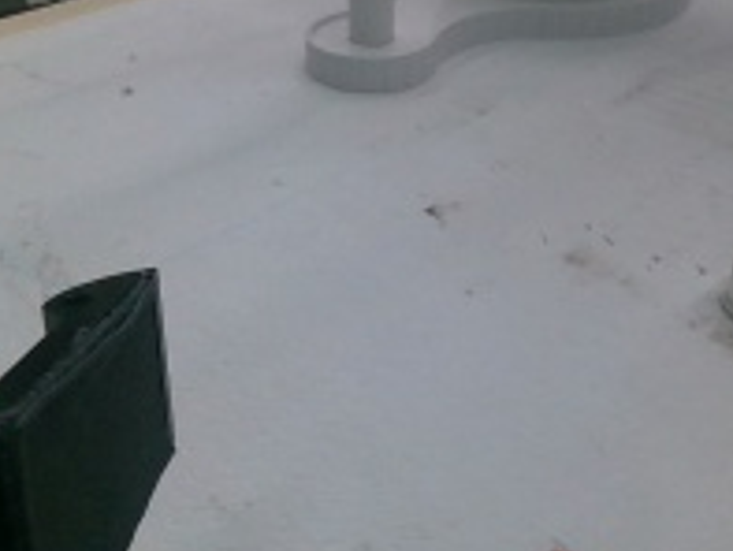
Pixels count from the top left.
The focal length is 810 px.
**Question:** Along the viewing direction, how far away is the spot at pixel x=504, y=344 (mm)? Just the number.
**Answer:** 225

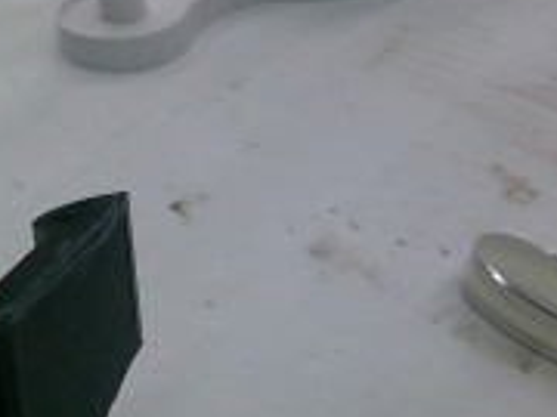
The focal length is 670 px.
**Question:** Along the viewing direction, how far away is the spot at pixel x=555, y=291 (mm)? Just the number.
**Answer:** 177

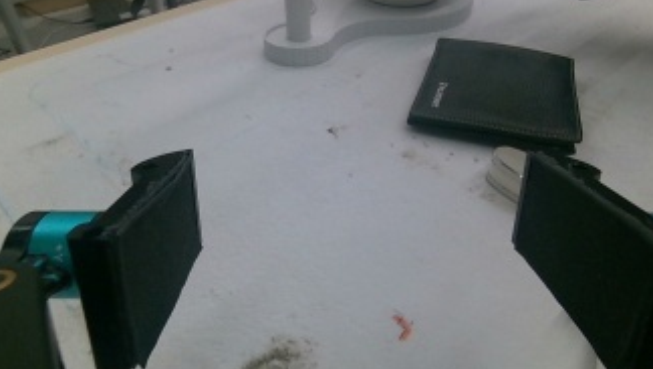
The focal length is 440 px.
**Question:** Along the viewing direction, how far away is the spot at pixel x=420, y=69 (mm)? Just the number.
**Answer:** 339

